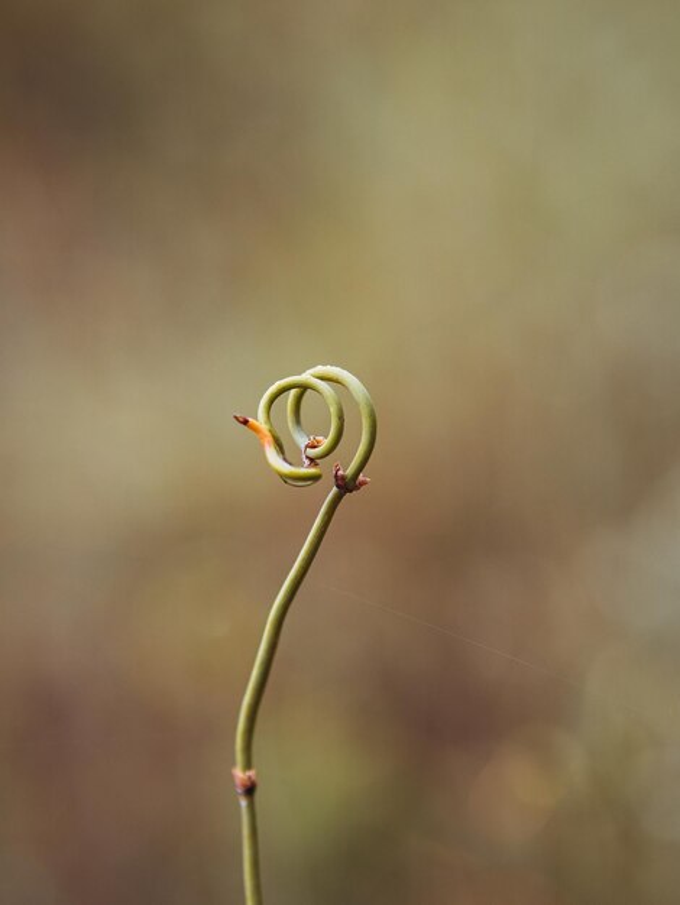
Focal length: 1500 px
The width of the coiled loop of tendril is 15 millimetres.
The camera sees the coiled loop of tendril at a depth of 179 millimetres.
